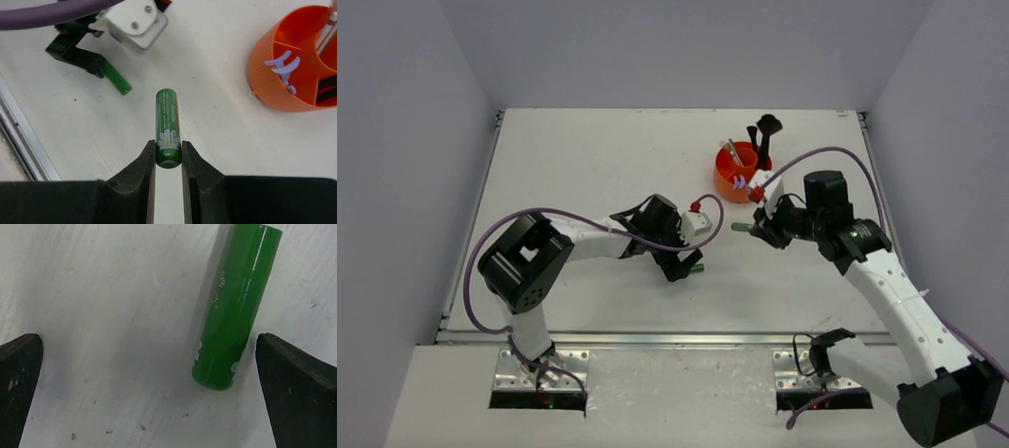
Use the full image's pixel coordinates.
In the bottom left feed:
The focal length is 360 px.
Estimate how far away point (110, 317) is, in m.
0.151
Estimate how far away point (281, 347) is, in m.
0.124
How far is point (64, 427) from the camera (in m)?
0.159
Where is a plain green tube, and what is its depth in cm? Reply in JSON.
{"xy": [235, 303], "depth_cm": 13.5}
